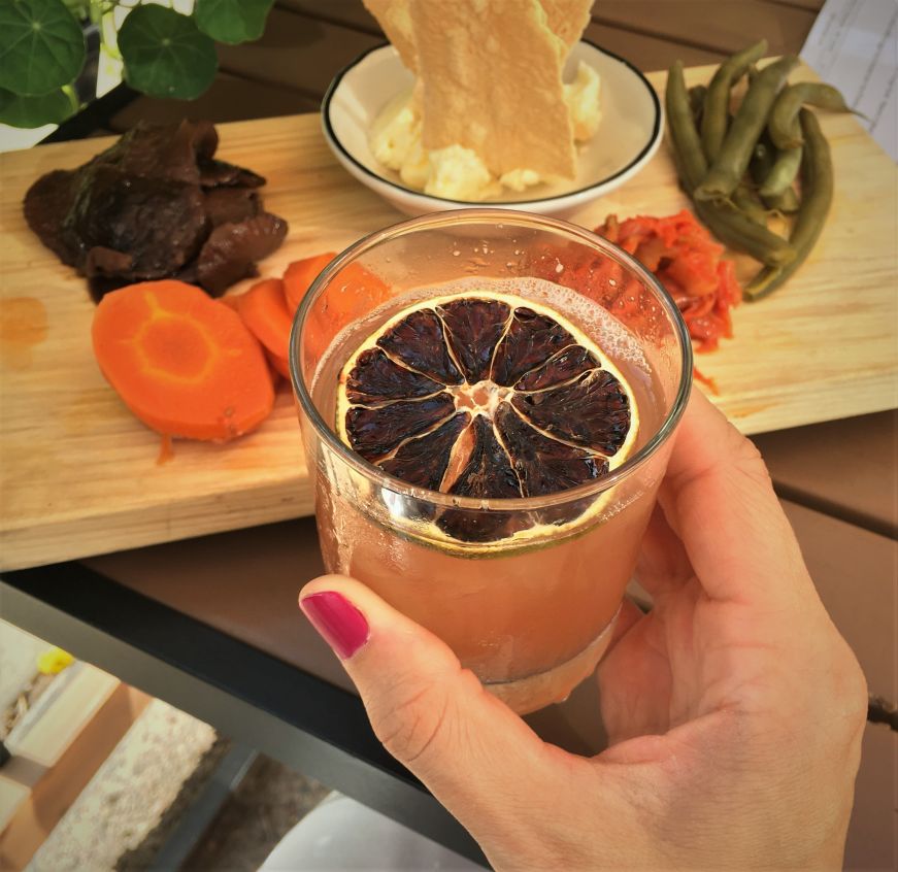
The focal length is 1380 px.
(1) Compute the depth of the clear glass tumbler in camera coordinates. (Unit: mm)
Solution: 276 mm.
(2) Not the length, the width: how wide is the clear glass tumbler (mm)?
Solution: 79 mm.
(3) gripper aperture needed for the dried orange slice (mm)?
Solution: 64 mm.
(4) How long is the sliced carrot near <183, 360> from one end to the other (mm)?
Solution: 56 mm.
